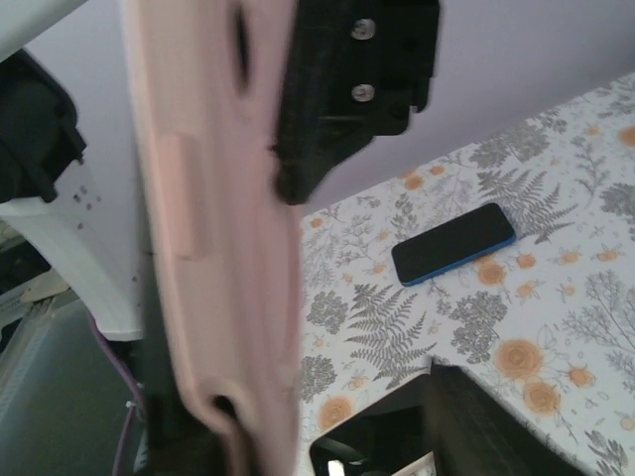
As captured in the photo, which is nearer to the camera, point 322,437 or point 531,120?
point 322,437

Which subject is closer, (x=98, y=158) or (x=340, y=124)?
(x=340, y=124)

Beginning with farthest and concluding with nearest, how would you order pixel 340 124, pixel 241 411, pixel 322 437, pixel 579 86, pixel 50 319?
pixel 50 319 → pixel 579 86 → pixel 322 437 → pixel 340 124 → pixel 241 411

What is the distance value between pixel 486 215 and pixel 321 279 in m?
0.234

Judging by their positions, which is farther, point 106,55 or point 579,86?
point 579,86

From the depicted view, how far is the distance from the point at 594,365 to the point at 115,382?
2.079 ft

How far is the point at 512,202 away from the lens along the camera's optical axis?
1.697 feet

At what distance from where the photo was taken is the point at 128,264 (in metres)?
0.419

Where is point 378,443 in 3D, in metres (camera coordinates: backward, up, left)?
(-0.395, -0.194, -0.058)

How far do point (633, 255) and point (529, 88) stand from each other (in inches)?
13.48

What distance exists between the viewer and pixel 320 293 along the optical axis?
0.579 metres

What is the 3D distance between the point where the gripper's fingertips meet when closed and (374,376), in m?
0.383

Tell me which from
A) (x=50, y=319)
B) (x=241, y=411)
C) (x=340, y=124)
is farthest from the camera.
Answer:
(x=50, y=319)

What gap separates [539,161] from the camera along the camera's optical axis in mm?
541

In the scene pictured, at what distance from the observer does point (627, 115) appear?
0.517m

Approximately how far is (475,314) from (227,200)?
0.430m

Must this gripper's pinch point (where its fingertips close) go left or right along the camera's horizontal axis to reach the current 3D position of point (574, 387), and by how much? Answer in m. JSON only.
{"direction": "right", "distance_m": 0.214}

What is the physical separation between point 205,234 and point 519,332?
0.419 metres

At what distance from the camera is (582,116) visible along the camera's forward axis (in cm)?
55.4

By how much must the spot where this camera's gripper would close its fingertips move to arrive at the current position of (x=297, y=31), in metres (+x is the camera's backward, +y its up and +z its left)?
(-0.008, 0.084, 0.013)

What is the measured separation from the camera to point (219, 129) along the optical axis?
63mm

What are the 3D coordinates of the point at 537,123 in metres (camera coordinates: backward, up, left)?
(-0.591, 0.164, -0.316)

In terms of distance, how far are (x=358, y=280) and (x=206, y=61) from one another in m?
0.510

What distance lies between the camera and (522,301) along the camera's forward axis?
1.400ft

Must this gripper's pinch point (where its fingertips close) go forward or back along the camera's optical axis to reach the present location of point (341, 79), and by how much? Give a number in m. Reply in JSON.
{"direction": "forward", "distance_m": 0.050}

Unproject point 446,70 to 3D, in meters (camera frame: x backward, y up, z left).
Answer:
(-0.619, 0.247, -0.192)

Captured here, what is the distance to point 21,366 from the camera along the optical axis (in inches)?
32.76
